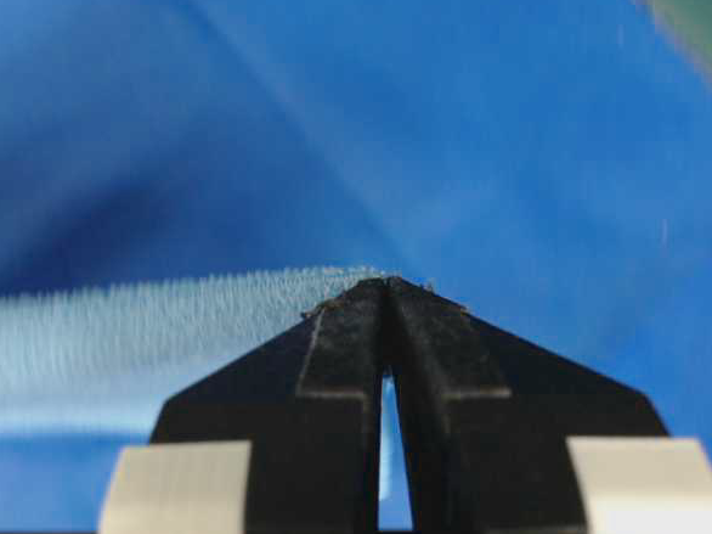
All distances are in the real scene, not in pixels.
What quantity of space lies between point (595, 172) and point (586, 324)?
0.068 m

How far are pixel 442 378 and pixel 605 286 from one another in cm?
25.7

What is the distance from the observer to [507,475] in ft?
0.251

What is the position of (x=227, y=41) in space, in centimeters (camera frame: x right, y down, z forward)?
(-5.5, -9.7, 34.1)

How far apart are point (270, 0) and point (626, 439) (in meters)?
0.308

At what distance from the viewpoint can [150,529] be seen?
0.076 m

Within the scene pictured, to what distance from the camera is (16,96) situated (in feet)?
1.072

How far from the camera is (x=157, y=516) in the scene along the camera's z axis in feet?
0.250

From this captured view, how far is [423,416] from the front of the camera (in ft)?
0.367

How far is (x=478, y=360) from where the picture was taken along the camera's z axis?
10.2 centimetres

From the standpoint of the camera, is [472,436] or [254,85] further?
[254,85]

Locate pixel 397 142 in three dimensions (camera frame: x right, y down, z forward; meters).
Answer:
(0.018, -0.053, 0.339)

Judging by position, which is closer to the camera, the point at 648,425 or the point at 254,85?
the point at 648,425

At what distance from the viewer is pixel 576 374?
95 millimetres

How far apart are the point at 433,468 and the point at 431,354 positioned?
1.5 cm

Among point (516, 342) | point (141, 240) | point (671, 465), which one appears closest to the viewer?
point (671, 465)

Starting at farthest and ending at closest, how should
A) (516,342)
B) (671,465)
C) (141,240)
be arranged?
(141,240) > (516,342) > (671,465)

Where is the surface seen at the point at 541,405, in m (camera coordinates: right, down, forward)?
(0.020, 0.015, 0.085)

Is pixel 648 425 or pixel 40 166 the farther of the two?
pixel 40 166

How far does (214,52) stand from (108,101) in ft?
0.161

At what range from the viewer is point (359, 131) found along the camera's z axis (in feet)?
1.109

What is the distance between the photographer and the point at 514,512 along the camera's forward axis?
76 millimetres

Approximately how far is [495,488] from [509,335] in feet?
0.130
